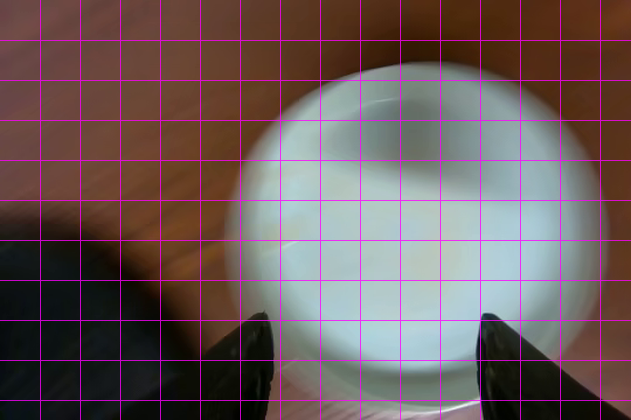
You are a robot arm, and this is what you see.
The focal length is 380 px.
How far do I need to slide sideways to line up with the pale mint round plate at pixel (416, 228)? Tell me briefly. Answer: 26 millimetres to the right, more or less.
